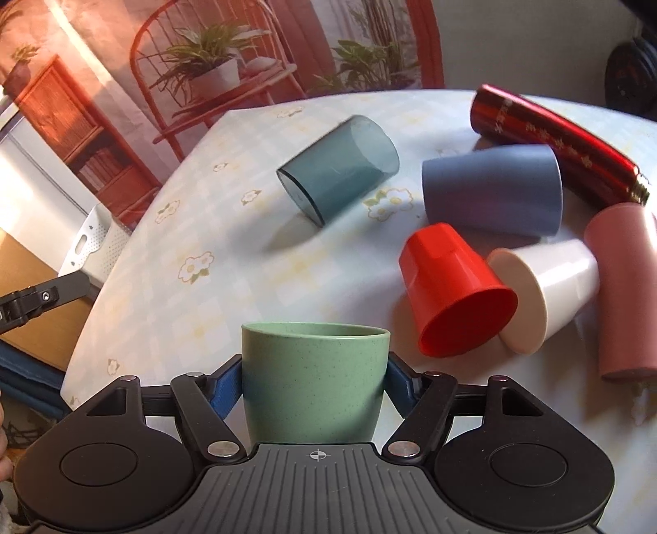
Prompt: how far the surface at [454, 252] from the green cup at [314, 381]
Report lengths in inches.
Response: It comes to 5.0 inches.

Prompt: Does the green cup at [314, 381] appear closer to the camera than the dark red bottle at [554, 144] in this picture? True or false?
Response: True.

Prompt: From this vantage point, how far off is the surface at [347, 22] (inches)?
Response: Estimated at 25.7 inches.

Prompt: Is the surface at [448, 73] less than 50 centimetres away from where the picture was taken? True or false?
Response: False.

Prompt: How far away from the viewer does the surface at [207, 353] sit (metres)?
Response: 0.255 metres, roughly.

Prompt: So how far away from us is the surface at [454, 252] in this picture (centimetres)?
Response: Roughly 17.5 centimetres from the viewpoint.

